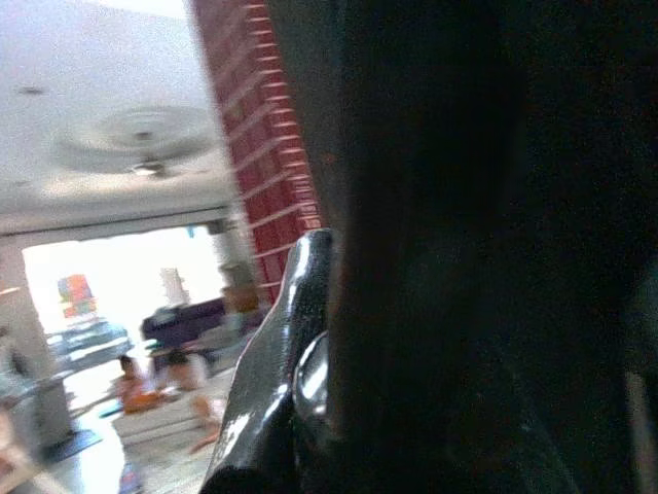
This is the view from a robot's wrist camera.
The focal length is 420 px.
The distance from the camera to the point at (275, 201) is 65 centimetres.
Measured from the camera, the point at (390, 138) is 6 centimetres away.
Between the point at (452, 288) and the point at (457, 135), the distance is 2 centimetres.
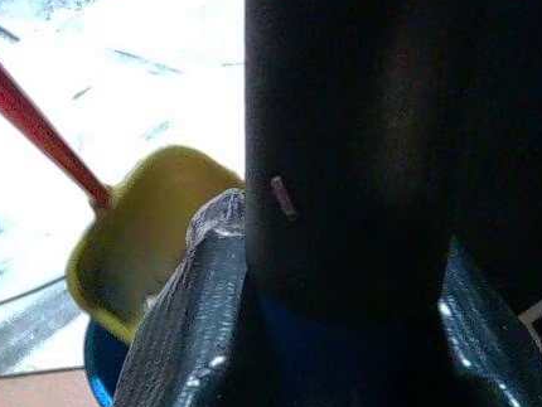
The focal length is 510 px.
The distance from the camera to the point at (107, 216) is 52 centimetres.
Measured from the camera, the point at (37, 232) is 109 centimetres away.
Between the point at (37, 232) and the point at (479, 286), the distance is 115 centimetres.
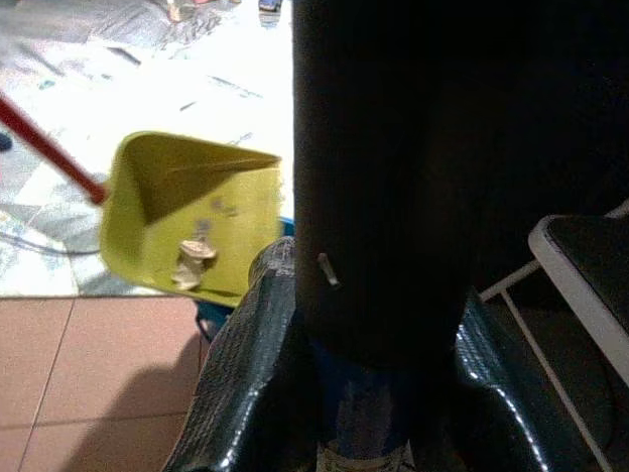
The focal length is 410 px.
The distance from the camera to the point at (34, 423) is 79 centimetres.
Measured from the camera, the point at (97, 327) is 92 centimetres away.
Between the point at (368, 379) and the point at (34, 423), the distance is 97 centimetres.
